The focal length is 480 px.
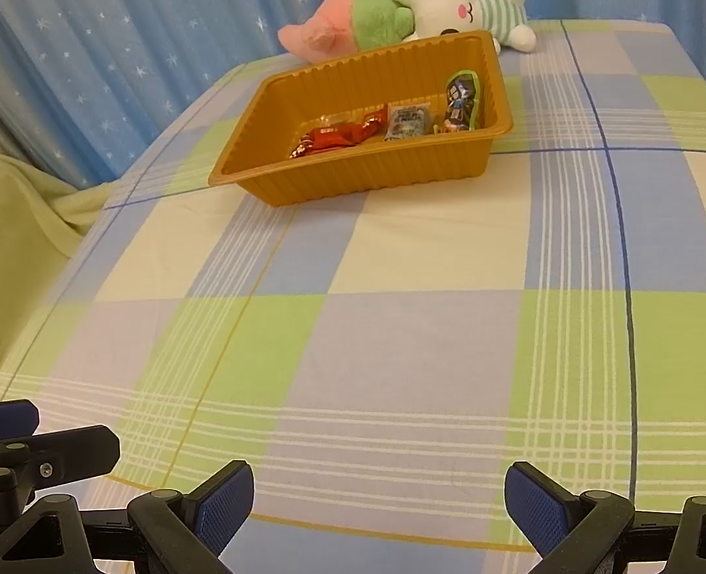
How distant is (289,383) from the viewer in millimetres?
331

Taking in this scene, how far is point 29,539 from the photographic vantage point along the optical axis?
66mm

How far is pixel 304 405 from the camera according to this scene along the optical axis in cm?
31.4

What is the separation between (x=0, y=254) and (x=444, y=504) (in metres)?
1.417

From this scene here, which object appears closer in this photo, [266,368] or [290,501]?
[290,501]

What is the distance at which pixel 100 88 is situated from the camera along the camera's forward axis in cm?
111.5

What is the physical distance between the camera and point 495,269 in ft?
1.125

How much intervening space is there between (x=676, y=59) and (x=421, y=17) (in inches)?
13.55

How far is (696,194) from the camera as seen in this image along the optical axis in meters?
0.329

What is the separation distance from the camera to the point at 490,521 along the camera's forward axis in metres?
0.224

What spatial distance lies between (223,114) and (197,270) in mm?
379

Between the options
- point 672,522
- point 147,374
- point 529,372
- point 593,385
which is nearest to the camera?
point 672,522

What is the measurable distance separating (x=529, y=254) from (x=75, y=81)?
1.280 m

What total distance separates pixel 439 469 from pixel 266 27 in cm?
91.2

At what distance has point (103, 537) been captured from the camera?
0.078 m

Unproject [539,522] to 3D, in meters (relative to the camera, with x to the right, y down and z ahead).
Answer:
(0.045, 0.056, 0.102)

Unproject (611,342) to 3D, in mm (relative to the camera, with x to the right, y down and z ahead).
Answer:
(160, 31, 272)

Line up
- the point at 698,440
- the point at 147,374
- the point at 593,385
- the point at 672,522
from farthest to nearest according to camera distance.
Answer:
the point at 147,374, the point at 593,385, the point at 698,440, the point at 672,522

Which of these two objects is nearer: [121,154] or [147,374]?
[147,374]

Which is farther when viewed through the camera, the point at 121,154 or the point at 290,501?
the point at 121,154

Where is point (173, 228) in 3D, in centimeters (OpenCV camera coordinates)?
(-20.5, -7.1, 53.3)

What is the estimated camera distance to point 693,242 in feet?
0.983

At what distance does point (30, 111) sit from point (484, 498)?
5.024 ft
